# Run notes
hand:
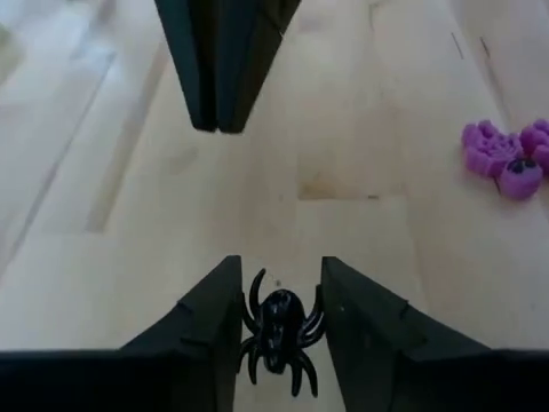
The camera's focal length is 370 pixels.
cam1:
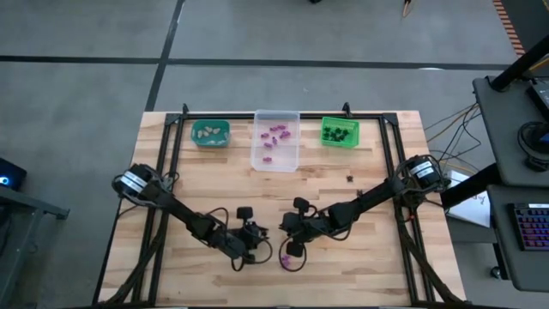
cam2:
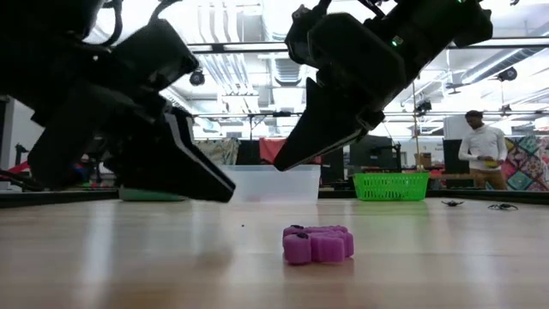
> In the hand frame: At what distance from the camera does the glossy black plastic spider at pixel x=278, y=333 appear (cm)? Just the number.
9.8
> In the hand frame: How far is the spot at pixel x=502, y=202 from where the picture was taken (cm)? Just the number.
14.4
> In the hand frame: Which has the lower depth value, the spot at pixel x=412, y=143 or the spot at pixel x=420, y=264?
spot at pixel x=420, y=264
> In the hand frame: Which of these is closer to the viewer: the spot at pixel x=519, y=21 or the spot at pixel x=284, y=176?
spot at pixel x=284, y=176
